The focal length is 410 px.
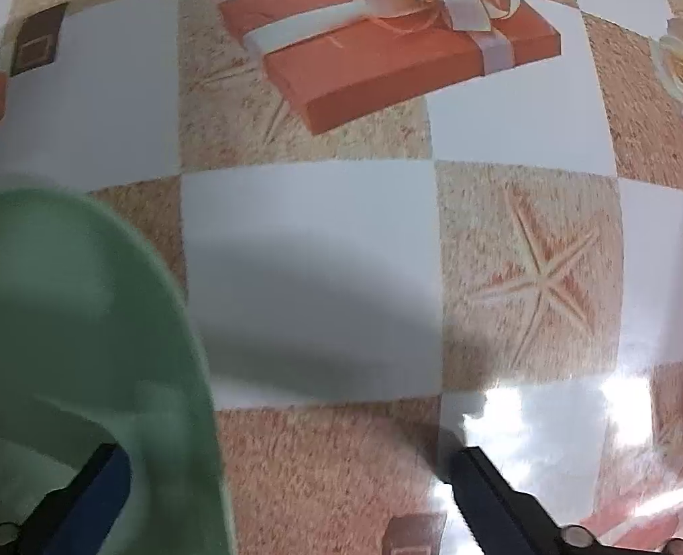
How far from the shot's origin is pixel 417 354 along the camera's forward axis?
0.13 metres

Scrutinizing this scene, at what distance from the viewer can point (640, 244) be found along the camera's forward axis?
133mm

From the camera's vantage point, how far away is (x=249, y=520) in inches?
4.98

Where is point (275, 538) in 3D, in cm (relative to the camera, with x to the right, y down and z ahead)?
(-2.2, 9.4, 12.8)

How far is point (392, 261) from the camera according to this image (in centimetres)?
12.9

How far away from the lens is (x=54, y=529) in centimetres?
5.9

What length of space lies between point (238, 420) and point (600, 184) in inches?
6.06

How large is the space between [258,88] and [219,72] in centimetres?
1.5

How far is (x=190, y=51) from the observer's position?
0.12 metres

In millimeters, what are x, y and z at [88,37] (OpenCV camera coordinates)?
(-89, -94, 115)

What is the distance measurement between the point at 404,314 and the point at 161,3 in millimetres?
140

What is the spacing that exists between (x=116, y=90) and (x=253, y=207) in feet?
0.22

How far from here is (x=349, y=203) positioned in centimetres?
12.7

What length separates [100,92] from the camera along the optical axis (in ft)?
0.39

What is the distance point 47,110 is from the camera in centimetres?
11.6

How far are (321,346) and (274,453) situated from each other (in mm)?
40

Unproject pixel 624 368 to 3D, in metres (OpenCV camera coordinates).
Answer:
(0.113, 0.030, 0.134)

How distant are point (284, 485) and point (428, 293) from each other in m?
0.08
